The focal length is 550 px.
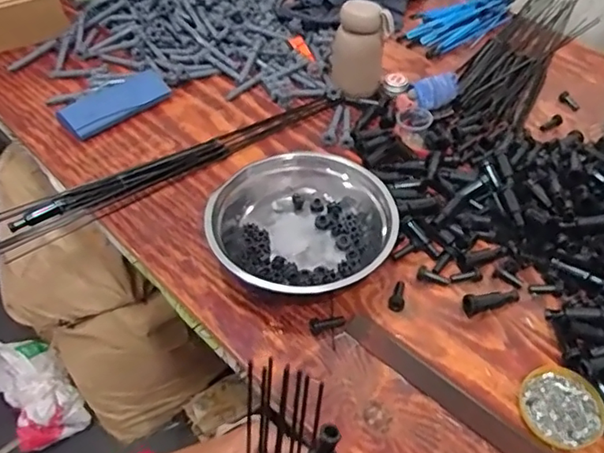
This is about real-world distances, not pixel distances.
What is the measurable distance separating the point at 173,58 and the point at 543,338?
2.412 ft

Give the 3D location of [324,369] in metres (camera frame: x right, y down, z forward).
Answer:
(0.024, 0.152, 0.585)

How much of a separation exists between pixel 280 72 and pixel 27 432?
963mm

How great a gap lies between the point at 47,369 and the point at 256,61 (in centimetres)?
88.0

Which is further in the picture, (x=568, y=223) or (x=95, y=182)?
(x=95, y=182)

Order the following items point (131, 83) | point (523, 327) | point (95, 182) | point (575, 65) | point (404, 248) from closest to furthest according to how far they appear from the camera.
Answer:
1. point (523, 327)
2. point (404, 248)
3. point (95, 182)
4. point (131, 83)
5. point (575, 65)

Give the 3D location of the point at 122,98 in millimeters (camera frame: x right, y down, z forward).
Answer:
(-273, -196, 863)

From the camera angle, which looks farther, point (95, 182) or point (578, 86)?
point (578, 86)

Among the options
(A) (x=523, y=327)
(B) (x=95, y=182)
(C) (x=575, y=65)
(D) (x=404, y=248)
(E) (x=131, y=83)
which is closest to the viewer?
(A) (x=523, y=327)

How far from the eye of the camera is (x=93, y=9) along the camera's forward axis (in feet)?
3.412

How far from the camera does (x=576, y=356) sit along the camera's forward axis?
0.570 m

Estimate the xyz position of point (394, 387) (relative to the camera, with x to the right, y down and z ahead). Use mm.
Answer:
(97, 169, 573)

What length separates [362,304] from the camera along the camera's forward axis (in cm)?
64.7

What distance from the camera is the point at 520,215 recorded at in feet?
2.254

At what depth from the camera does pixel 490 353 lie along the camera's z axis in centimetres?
60.2

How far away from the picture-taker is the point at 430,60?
100.7 centimetres

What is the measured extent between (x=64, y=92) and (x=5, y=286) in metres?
0.443

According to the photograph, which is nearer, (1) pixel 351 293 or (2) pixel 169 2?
(1) pixel 351 293

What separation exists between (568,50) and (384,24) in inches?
17.22

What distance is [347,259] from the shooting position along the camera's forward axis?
679 millimetres

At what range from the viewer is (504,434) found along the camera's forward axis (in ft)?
1.758

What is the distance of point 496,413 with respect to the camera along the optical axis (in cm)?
55.1

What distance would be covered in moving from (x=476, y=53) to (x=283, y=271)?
0.629m
